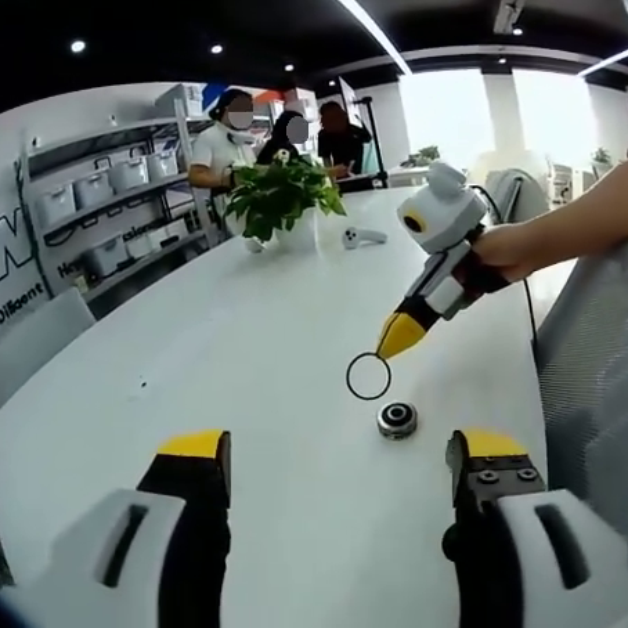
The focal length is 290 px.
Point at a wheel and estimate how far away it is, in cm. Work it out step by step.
Pixel: (394, 418)
Opposite edges: (376, 421), (417, 421)
Apparent span = 417 - 376 = 41 px
Physical span ~ 4.0 cm
Distance from the camera = focal length * physical span / apparent span = 290 * 4.0 / 41 = 28.3 cm
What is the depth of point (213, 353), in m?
0.466
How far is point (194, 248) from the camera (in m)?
2.488
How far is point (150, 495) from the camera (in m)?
0.052
